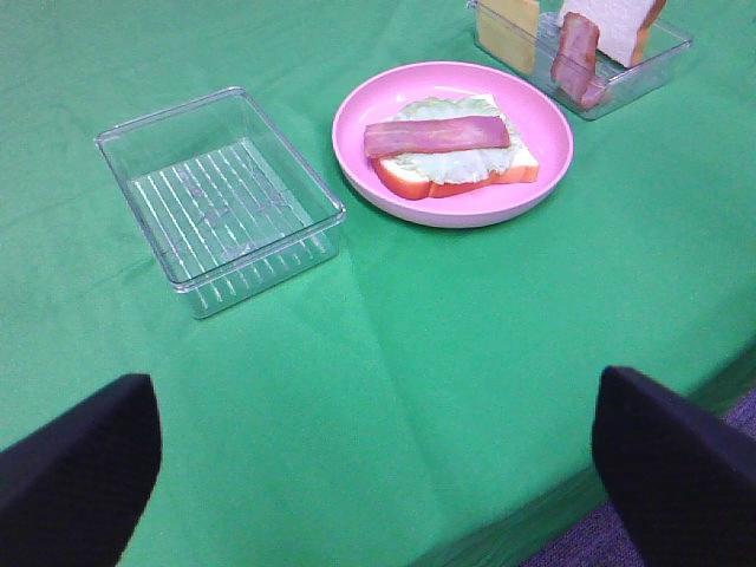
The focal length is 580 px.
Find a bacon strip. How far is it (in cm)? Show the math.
Position in the image: (390, 138)
Opposite edges: (365, 140), (505, 129)
Size in pixels = sqrt((505 - 365)^2 + (140 - 129)^2) = 140 px
True size ≈ 12.4 cm
Distance = focal length * true size / size in pixels = 580 * 12.4 / 140 = 51.4 cm
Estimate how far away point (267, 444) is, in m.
0.366
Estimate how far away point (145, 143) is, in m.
0.508
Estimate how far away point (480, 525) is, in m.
0.339
